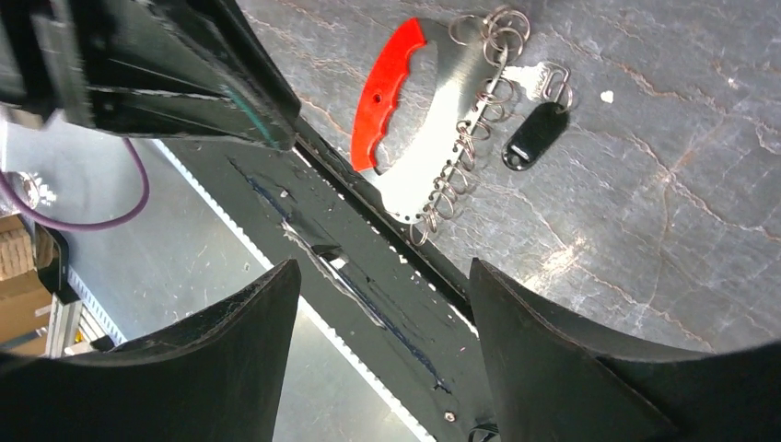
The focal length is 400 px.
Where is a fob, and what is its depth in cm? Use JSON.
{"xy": [543, 126], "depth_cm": 24.5}
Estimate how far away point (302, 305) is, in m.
0.392
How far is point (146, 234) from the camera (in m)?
0.501
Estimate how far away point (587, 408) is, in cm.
6.3
